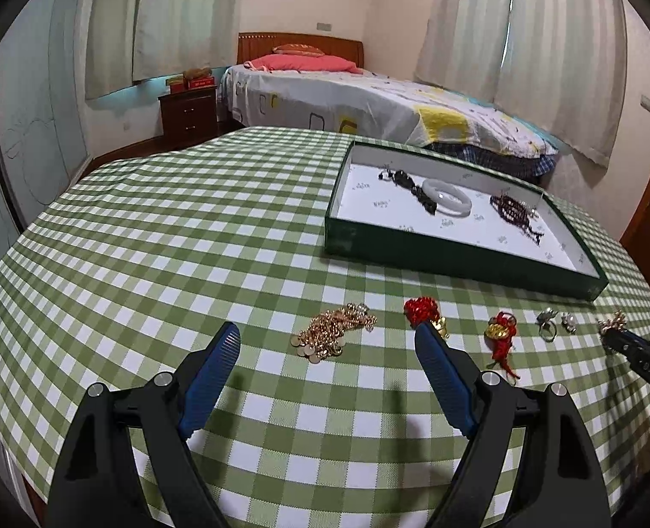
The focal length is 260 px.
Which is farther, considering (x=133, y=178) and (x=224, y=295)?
(x=133, y=178)

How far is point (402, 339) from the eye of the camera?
0.517 feet

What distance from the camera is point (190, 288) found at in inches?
6.81

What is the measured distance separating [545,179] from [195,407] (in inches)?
78.55

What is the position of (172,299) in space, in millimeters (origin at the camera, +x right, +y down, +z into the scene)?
(-108, 25, 164)

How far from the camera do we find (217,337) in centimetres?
9.7

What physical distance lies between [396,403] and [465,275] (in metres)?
0.127

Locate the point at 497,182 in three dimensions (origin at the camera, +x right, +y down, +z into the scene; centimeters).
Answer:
(26.3, -12.2, 32.4)

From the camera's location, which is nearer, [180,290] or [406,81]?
[180,290]

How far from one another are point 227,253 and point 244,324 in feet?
0.232

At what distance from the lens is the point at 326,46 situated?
1965mm

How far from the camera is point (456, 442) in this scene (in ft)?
0.350

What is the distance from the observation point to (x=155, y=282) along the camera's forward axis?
17.2cm

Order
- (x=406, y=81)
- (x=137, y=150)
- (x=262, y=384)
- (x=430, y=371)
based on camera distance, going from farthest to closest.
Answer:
(x=406, y=81), (x=137, y=150), (x=262, y=384), (x=430, y=371)

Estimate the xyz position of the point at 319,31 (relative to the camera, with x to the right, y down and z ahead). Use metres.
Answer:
(-0.068, -2.308, 1.857)

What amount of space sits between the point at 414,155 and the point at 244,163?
237 mm

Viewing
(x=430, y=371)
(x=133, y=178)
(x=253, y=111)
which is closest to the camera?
(x=430, y=371)

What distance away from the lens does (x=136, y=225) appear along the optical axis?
22.1cm

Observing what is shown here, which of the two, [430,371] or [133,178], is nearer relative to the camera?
[430,371]

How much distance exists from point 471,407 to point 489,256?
0.153 metres

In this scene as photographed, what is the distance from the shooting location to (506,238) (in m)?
0.255

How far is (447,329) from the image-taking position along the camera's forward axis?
0.539 ft

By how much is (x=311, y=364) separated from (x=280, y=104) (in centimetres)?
116.0
